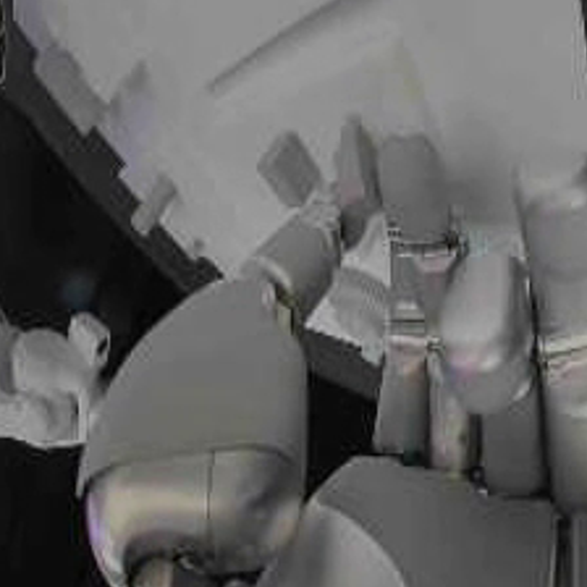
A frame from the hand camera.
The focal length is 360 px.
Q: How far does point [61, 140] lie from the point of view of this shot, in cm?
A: 48.1
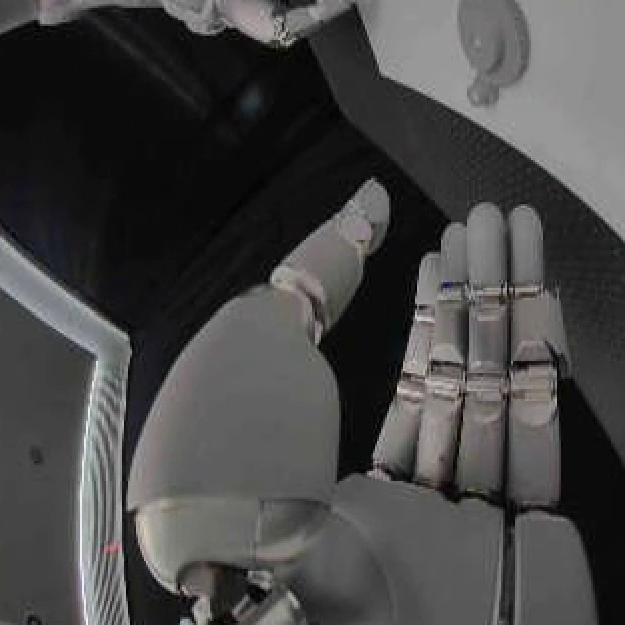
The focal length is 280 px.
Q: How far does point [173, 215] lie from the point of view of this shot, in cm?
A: 139.7
